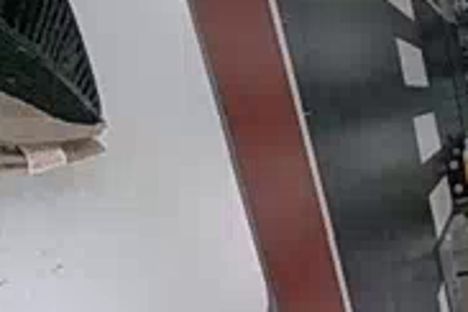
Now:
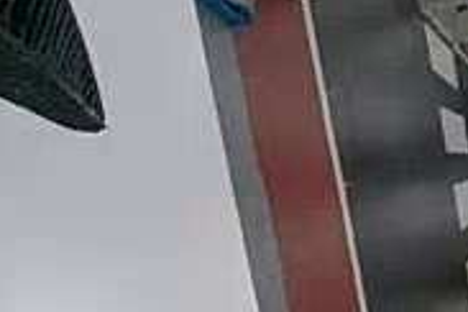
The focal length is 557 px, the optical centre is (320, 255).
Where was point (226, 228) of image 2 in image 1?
[198, 90]
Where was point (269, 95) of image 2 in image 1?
[224, 24]
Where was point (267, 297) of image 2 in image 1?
hidden
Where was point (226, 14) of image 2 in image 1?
out of view
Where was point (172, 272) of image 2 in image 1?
[154, 118]
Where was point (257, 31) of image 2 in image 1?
out of view
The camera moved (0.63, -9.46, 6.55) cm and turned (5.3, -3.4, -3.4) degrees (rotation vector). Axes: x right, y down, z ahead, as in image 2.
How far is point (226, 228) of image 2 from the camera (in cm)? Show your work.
Match in image 1: (198, 90)
Lens distortion: small
With the camera's turn undone = (198, 90) rotated by (-5.3, 3.4, 3.4) degrees = (243, 140)
Disparity in y = 140 - 228 = -88 px
Pixels from centre = 140 - 255 = -115 px
Depth = (focal length × move down - pixels from centre × move ahead) / disparity = (557 × (-9.46) - (-115) × 6.55) / (-88) = (-5269.22 - (-753.25)) / (-88) = -4515.97 / (-88) = 51.3 cm
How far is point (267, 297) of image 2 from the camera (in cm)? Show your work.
Match in image 1: hidden, so can't triangulate
Depth ≈ 218.2 cm
